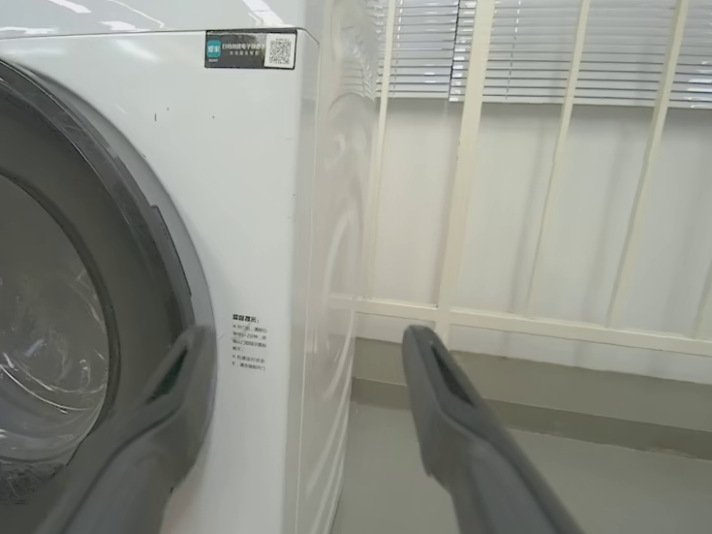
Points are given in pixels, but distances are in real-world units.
### How far off is the spot at [380, 330] from the spot at [579, 235]?
53.3 cm

### is the camera less than 40 cm away from the spot at [426, 5]
Nope

### How far apart, point to point, are the spot at [319, 483] and the spot at [426, 5]?
100.4 cm

### farther from camera: the spot at [291, 488] than the spot at [380, 330]?
Nope

### What distance is there between the spot at [363, 487] and the spot at [518, 101]?
89.4 cm

### the depth at the spot at [319, 483]?
57.4 cm

### delta depth the spot at [579, 235] vs the spot at [363, 487]?
33.0 cm

